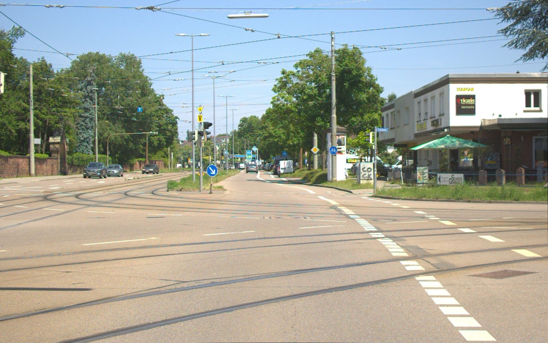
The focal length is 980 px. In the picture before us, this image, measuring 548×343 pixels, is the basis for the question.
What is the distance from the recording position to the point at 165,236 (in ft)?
64.7

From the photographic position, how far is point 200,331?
8830mm

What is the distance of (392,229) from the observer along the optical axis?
22.2 m

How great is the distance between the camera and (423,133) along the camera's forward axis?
75754 mm

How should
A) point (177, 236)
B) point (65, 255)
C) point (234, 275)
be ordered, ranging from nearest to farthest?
point (234, 275) → point (65, 255) → point (177, 236)

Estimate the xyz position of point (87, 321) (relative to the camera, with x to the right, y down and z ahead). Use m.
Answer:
(-1.79, 1.48, 9.51)

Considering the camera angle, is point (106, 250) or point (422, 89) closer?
point (106, 250)

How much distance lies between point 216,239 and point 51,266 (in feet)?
17.9

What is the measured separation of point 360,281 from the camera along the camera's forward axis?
12.6 metres

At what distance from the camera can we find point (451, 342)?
333 inches

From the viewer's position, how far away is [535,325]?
9182 millimetres

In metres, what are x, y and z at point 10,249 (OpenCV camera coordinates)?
(-4.59, 1.42, 17.19)

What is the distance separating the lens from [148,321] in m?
9.49

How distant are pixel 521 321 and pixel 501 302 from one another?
124 centimetres

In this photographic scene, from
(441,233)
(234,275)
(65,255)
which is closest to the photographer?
(234,275)

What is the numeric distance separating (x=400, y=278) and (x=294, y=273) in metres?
1.46

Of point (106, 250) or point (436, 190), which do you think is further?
point (436, 190)

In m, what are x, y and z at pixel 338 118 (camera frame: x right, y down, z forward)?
(5.20, -3.86, 76.37)

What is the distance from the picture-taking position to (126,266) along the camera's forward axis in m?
14.3

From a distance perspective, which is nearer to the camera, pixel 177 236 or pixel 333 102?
pixel 177 236

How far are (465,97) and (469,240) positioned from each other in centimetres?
4412

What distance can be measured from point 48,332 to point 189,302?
2173 millimetres

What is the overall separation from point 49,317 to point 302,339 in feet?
9.19
